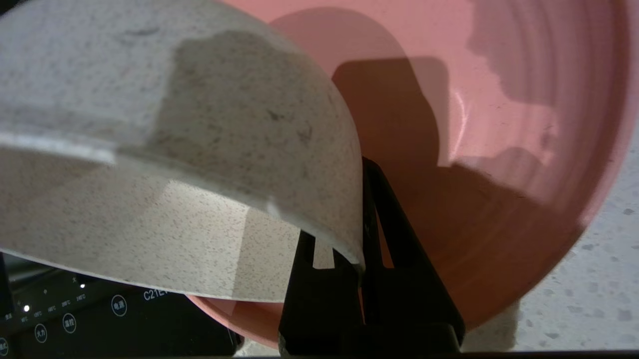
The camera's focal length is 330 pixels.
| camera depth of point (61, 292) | 23.4 centimetres |
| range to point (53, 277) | 23.5 centimetres |
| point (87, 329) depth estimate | 22.6 centimetres |
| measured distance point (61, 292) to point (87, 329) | 3.5 centimetres |
